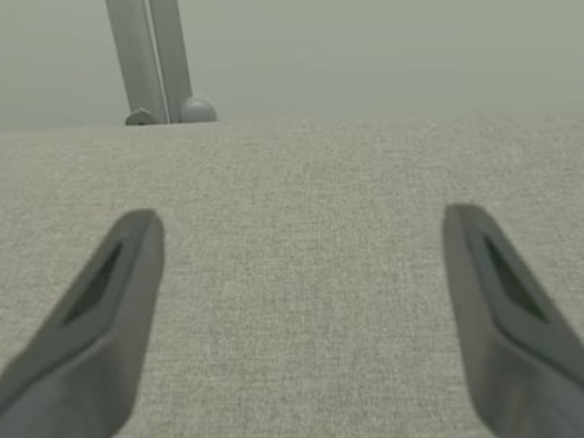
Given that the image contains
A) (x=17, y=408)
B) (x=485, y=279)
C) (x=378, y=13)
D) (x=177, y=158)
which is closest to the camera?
(x=17, y=408)

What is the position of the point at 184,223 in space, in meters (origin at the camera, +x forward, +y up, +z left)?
(0.353, -0.002, 0.053)

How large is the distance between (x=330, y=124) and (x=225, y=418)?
0.785 feet

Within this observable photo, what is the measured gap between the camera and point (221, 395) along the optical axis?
0.856 ft

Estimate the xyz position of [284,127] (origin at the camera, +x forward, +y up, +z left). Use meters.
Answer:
(0.450, 0.058, 0.004)

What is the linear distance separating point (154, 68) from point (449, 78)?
0.318m

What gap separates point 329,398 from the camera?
25.7cm

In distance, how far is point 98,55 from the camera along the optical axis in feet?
2.453

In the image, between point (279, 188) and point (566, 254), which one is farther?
point (279, 188)

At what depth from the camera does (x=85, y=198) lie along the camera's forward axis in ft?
1.247

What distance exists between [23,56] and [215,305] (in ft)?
1.838

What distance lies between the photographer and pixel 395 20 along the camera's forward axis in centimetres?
72.1

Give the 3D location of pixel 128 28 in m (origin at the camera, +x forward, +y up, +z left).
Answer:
(0.733, 0.201, 0.172)

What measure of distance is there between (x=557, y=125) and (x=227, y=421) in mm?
285

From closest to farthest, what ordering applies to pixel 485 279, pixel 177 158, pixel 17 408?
pixel 17 408, pixel 485 279, pixel 177 158

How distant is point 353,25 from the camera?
72.7 cm

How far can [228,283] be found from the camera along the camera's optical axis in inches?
12.25

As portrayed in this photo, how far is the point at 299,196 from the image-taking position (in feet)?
1.213

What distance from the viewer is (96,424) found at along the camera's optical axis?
8.3 cm

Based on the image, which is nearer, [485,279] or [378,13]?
[485,279]

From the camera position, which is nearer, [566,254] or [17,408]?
[17,408]

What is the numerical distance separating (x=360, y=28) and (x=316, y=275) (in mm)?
475

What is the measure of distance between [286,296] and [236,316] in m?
0.023
